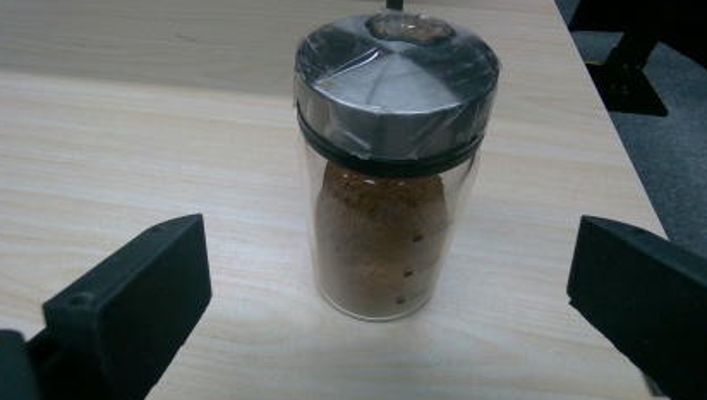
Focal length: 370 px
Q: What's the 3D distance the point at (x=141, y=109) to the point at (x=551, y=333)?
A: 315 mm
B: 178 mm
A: A
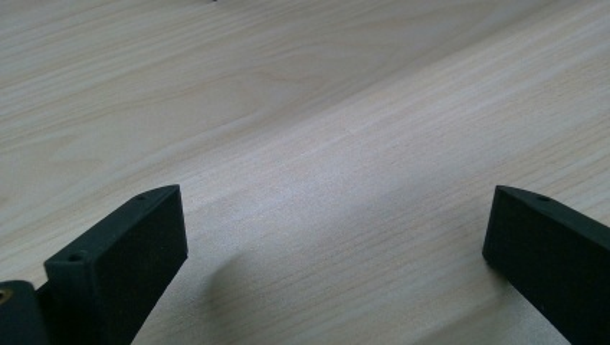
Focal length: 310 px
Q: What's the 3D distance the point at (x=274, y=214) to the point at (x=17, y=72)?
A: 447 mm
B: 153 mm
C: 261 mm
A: C
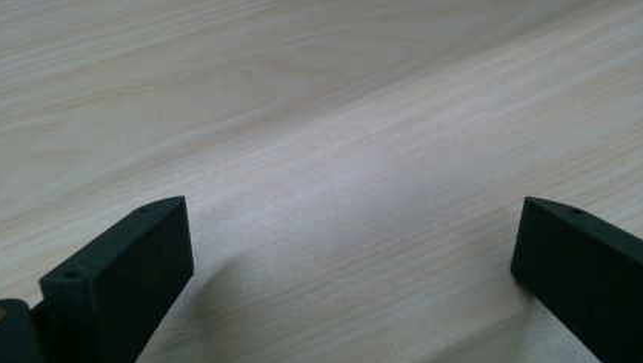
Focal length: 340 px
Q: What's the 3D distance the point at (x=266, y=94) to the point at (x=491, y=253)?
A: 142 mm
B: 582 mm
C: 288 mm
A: A
